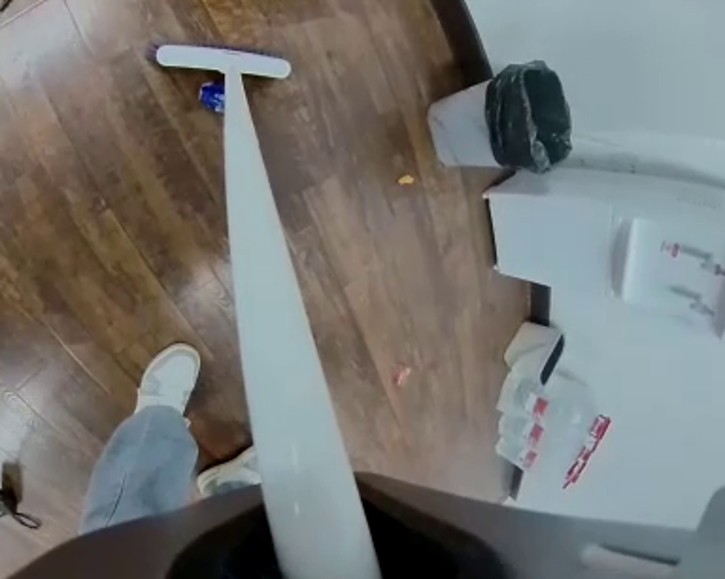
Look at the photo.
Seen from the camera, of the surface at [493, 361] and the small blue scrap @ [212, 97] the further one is the surface at [493, 361].
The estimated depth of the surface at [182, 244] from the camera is 475 mm.
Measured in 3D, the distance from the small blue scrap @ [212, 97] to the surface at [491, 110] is 551 mm.
